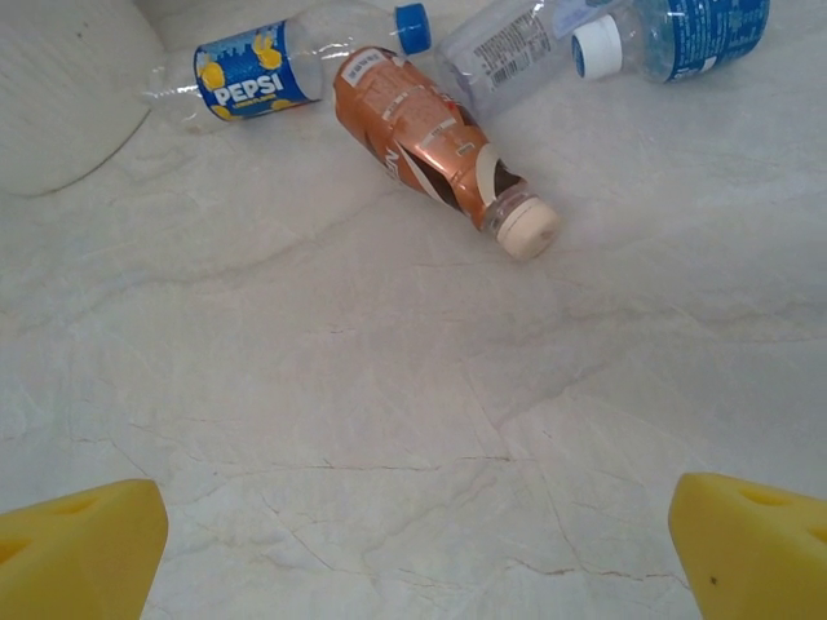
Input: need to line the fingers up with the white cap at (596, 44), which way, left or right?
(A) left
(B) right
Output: B
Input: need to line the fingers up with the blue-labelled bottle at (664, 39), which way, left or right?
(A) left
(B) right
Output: B
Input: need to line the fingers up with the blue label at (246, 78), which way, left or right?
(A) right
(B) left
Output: B
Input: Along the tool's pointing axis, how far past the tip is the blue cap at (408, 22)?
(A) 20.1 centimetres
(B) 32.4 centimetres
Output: B
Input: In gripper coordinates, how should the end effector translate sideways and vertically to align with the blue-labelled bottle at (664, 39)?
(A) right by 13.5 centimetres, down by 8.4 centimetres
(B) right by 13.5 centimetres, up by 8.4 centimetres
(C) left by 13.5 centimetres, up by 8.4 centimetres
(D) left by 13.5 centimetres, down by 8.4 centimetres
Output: B
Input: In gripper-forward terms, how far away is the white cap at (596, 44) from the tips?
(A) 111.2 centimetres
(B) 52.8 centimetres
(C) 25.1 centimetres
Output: C
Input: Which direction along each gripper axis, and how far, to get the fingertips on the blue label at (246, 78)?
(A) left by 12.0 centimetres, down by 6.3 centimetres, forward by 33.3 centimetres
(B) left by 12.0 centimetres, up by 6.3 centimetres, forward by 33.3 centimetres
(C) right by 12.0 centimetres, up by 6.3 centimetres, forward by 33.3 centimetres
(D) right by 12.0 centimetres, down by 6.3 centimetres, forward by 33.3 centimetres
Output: B
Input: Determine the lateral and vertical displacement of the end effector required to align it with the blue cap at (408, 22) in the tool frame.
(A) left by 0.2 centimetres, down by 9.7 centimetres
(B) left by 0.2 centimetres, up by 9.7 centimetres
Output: B
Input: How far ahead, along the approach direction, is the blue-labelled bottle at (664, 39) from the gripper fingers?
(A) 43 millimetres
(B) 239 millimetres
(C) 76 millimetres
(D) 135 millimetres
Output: B
